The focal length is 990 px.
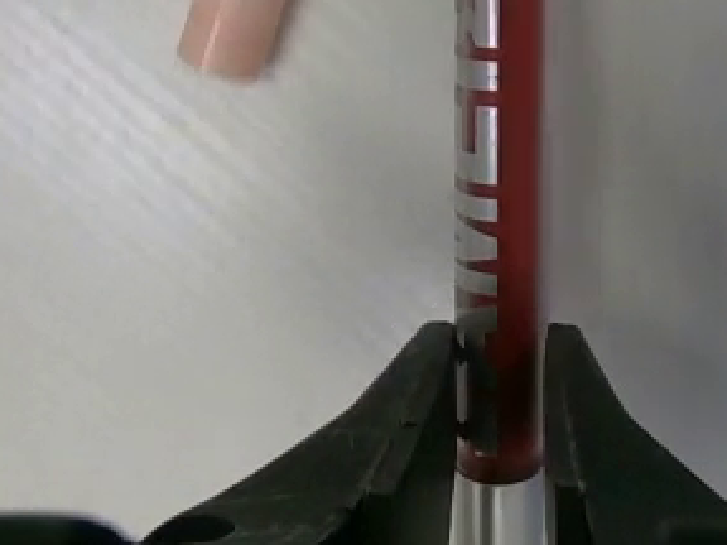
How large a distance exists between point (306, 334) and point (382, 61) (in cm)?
5.0

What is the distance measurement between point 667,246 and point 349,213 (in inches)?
2.12

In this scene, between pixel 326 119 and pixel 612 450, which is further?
pixel 326 119

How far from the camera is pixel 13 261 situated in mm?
179

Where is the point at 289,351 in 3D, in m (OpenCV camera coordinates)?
(-0.012, 0.014, 0.179)

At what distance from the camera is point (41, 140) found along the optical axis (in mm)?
170

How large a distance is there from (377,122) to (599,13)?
0.130 feet

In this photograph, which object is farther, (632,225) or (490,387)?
(632,225)

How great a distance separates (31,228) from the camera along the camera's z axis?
0.176m

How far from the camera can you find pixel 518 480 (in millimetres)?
138

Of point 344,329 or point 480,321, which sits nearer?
point 480,321

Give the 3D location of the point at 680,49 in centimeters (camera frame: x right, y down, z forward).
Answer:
(5.0, -3.5, 15.0)

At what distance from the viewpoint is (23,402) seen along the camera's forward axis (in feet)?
0.621

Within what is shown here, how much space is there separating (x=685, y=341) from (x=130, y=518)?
108 mm

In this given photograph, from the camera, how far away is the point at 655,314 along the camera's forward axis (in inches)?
6.59

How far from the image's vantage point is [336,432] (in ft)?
0.338

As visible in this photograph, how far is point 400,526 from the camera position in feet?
0.288
